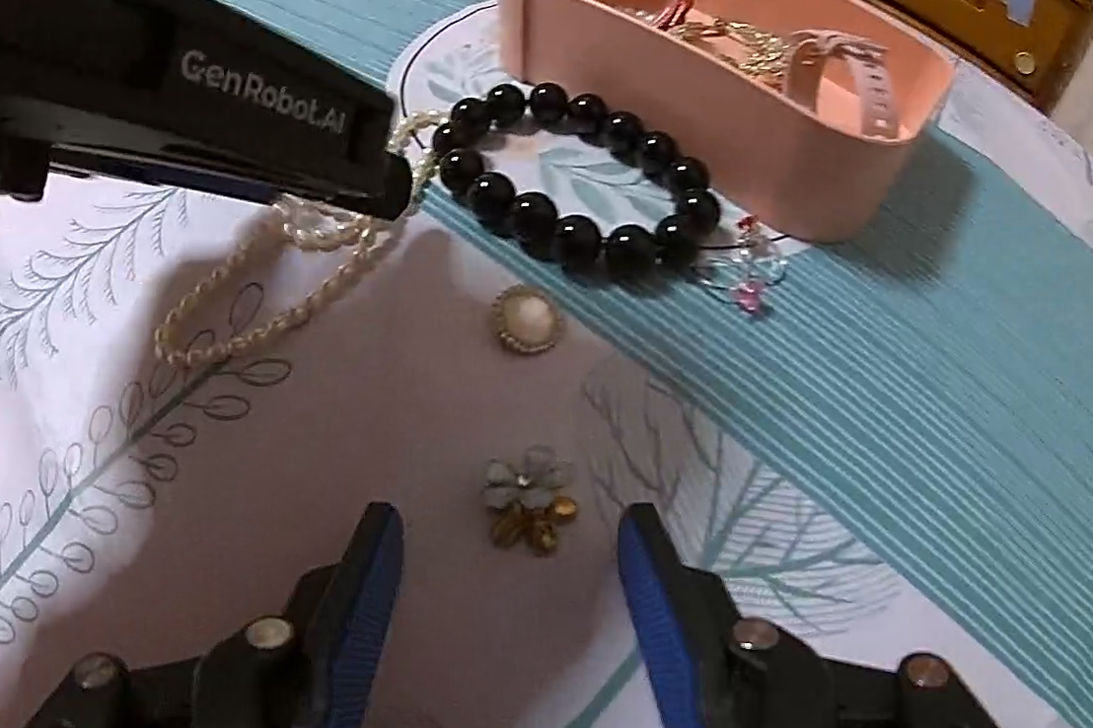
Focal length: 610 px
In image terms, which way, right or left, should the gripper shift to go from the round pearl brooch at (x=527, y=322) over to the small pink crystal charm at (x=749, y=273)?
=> right
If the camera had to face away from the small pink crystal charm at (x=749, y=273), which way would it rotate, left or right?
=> left
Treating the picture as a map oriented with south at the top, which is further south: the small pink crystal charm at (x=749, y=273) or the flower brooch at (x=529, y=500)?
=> the small pink crystal charm
